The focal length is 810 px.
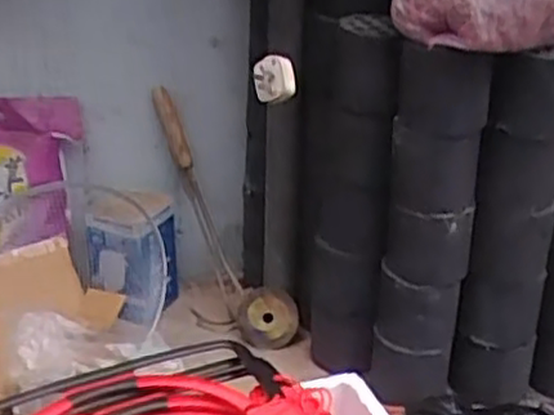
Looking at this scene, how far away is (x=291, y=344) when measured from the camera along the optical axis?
1.22 meters

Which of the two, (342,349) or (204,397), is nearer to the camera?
(204,397)

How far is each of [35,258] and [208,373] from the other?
1.407 ft

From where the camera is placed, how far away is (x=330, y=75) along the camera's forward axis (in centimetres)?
100.6

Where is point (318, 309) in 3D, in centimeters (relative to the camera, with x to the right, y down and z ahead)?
(5.6, 13.8, 109.1)

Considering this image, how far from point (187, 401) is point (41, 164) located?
58.5 centimetres

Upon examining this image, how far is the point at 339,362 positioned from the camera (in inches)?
44.92

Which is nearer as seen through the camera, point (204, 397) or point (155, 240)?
point (204, 397)

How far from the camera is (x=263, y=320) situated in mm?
1217

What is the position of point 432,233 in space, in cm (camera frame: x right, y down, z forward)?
(18.4, 3.1, 95.7)

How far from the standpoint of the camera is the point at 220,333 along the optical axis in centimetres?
127.8

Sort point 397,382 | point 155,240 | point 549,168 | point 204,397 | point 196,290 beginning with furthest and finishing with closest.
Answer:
point 196,290 → point 155,240 → point 397,382 → point 549,168 → point 204,397

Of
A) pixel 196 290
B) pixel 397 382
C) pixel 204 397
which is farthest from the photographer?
pixel 196 290

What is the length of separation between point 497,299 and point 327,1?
42.8 cm

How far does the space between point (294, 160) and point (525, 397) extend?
0.45m

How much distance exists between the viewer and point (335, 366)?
114.1cm

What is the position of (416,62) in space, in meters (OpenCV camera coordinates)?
(0.152, -0.158, 0.877)

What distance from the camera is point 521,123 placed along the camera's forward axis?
919 millimetres

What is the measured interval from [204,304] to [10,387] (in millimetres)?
400

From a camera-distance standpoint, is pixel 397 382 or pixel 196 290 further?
pixel 196 290

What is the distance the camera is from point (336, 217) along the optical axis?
1.07 meters

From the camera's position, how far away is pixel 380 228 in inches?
41.43

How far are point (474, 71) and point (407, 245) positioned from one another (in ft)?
0.74
